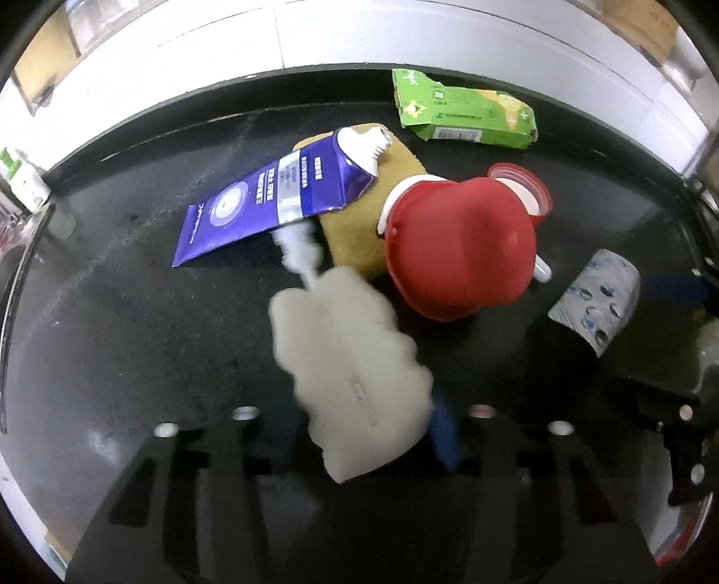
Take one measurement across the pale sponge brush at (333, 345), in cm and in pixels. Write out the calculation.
True size ≈ 4.6 cm
Edge pixels: (284, 370), (396, 316)
Apparent size = √((396 − 284)² + (370 − 316)²) = 124 px
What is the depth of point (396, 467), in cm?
10.8
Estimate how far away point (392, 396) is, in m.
0.089
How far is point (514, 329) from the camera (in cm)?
13.4
